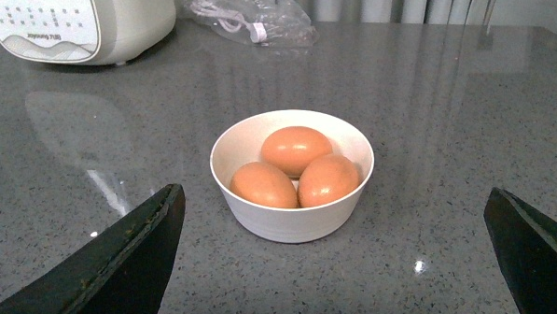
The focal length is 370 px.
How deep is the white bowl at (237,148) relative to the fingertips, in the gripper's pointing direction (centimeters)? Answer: Roughly 16.9 cm.
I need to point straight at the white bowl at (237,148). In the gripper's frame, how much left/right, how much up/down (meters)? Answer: Left by 0.058 m, down by 0.103 m.
